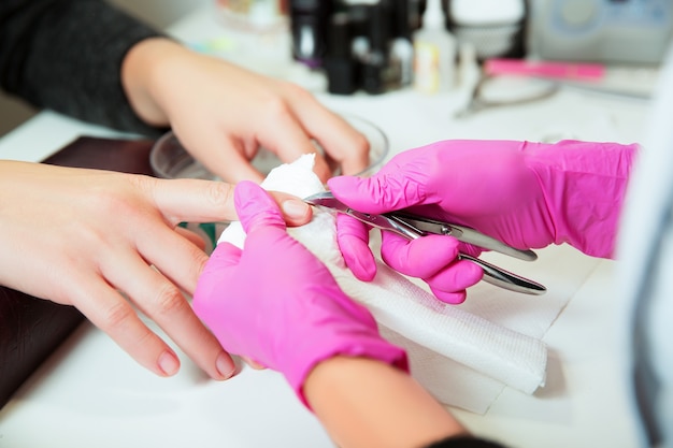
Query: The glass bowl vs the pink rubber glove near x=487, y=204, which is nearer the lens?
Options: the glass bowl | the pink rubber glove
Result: the pink rubber glove
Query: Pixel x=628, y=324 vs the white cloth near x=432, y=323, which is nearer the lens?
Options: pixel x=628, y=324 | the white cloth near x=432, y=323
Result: pixel x=628, y=324
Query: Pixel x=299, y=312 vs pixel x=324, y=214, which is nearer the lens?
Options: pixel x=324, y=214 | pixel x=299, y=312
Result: pixel x=299, y=312
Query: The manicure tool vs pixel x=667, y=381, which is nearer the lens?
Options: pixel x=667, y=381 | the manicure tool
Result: pixel x=667, y=381
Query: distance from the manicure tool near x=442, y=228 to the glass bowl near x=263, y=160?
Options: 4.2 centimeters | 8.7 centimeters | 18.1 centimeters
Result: 18.1 centimeters
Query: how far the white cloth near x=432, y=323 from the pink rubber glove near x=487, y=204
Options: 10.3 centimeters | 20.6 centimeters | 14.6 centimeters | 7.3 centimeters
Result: 7.3 centimeters
